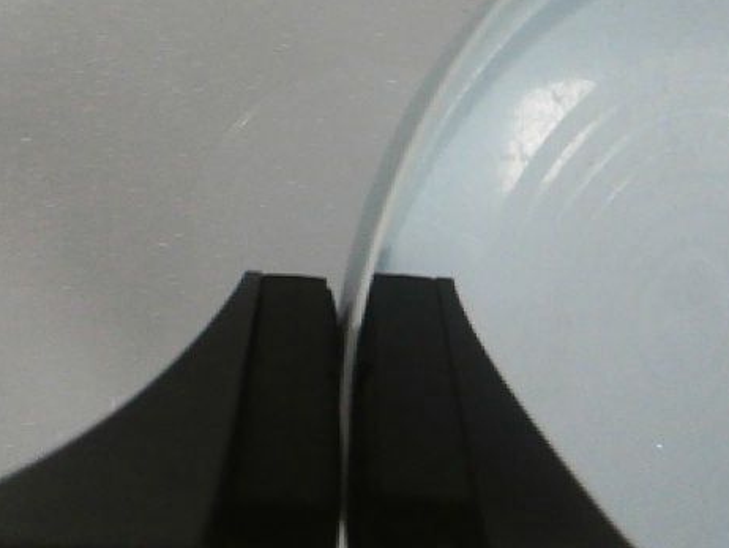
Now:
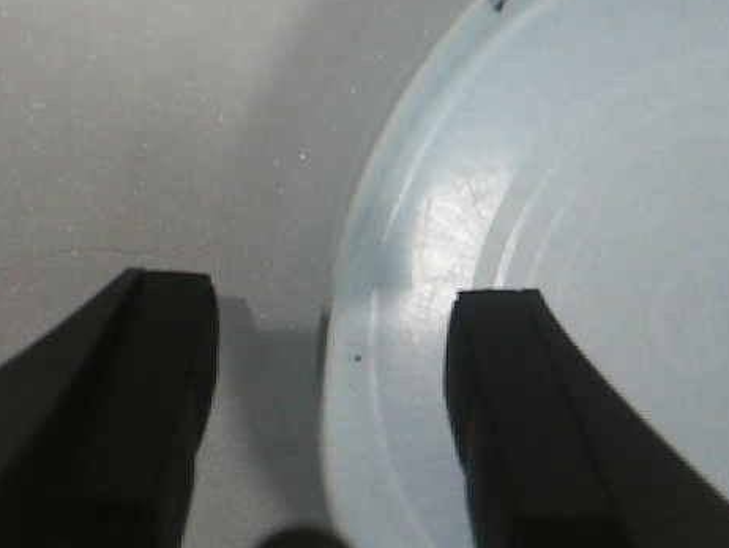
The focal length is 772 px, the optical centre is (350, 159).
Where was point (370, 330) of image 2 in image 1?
hidden
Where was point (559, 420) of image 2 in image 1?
on the gripper
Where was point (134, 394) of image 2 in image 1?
on the gripper
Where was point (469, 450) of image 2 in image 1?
on the gripper
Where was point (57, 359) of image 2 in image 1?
on the gripper
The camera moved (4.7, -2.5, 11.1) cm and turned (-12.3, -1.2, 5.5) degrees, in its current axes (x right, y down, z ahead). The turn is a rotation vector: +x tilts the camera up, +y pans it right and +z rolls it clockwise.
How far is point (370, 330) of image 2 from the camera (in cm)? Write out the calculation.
In image 1: hidden, so can't triangulate
Depth ≈ 15.2 cm
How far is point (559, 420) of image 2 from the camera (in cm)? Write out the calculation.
In image 1: it moves with the camera, so can't triangulate
Depth ≈ 8.7 cm
